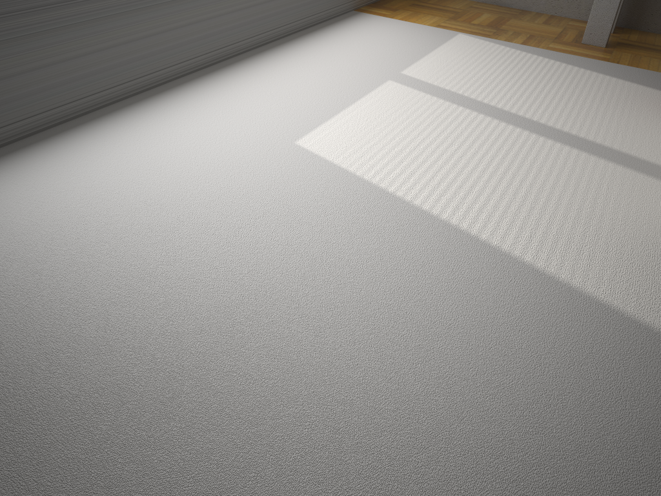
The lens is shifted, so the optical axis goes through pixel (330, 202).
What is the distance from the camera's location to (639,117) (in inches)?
142

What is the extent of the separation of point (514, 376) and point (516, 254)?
654mm

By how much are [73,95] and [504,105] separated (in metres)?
2.53

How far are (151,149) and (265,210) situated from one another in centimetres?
78

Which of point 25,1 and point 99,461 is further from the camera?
point 25,1

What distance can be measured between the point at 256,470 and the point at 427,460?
0.43 m

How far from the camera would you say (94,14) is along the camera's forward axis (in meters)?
2.94

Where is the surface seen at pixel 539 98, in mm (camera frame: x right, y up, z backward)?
(1383, 687, -3779)

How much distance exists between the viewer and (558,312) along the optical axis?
77.9 inches

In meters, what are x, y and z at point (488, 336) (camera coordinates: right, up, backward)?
(0.51, -0.44, -1.85)

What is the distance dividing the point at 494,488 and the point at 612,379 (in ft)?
1.92

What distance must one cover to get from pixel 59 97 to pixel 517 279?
236 centimetres

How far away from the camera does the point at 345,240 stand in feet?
7.40

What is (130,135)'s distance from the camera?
2912 millimetres

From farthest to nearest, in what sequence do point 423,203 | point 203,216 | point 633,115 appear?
point 633,115, point 423,203, point 203,216

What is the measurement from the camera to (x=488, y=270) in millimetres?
2152

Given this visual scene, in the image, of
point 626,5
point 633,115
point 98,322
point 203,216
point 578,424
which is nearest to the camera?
point 578,424

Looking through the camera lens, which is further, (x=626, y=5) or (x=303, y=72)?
(x=626, y=5)

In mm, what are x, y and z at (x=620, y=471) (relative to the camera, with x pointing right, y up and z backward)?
(748, -692, -1470)

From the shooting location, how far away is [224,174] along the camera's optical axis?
2.63m

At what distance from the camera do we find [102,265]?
203cm

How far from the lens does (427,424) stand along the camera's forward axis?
1551 millimetres

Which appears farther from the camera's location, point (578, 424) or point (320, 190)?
point (320, 190)
